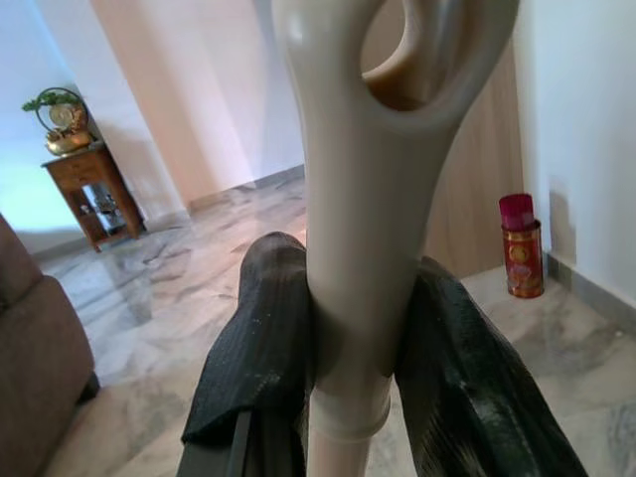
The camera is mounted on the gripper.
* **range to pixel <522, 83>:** 1.173m
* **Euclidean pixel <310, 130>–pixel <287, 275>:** 0.028m
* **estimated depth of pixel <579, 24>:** 0.915m
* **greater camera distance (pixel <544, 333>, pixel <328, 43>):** Pixel <544, 333>
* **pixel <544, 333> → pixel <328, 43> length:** 1.234m
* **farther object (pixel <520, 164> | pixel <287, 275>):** Pixel <520, 164>
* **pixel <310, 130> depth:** 0.061m
